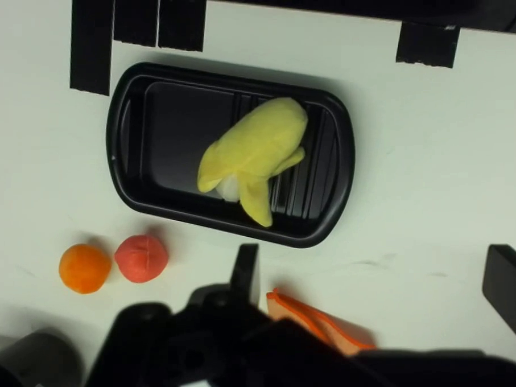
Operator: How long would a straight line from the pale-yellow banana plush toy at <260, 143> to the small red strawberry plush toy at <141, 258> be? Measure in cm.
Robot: Looks like 18.8 centimetres.
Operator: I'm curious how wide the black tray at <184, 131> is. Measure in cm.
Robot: 15.2 centimetres, roughly.
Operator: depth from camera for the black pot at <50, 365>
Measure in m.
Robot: Approximately 0.506 metres.
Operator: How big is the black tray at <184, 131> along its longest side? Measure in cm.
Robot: Looks like 25.6 centimetres.
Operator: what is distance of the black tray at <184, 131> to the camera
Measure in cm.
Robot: 44.0 centimetres, roughly.
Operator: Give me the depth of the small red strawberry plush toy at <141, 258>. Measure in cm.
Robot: 43.8 centimetres from the camera.
